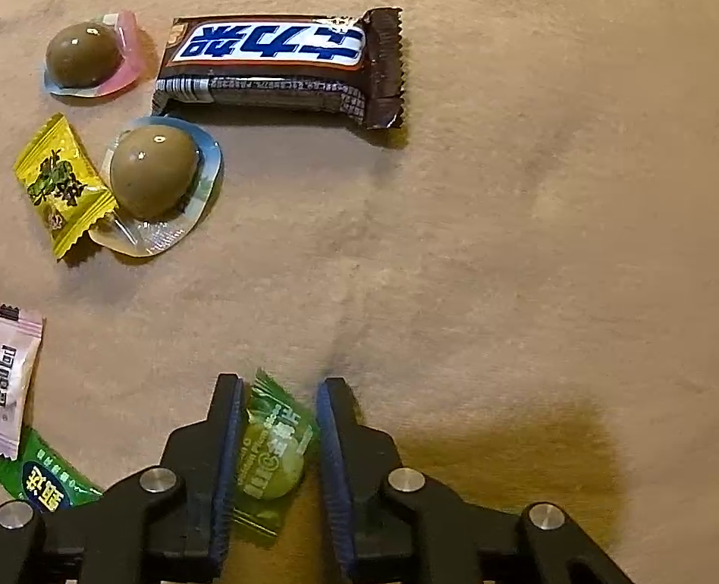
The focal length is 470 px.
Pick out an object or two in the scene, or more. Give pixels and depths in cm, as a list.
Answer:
- green packet [45,478]: 11.2 cm
- pink sachet [6,378]: 11.4 cm
- green wrapped candy [272,446]: 11.9 cm
- yellow candy [58,185]: 11.7 cm

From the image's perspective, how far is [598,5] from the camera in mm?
151

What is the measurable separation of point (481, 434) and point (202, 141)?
11.8cm

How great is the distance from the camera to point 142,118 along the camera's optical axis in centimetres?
13.1

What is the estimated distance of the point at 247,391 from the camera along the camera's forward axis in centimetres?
12.1

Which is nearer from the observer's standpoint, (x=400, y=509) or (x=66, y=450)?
(x=400, y=509)

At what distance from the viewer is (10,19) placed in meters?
0.131

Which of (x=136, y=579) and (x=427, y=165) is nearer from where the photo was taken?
(x=136, y=579)

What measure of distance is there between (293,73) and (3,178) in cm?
10.8

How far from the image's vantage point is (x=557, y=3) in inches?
5.87

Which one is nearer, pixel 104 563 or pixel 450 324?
pixel 104 563

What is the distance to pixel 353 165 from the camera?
0.133 meters

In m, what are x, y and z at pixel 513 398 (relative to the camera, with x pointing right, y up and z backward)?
(0.045, -0.030, -0.128)

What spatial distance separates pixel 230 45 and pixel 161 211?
0.173ft

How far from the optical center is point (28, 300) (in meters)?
0.121

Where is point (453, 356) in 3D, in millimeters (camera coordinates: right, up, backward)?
(27, -18, -128)

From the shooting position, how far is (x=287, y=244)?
12.9cm

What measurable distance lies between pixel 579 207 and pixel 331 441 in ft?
0.341
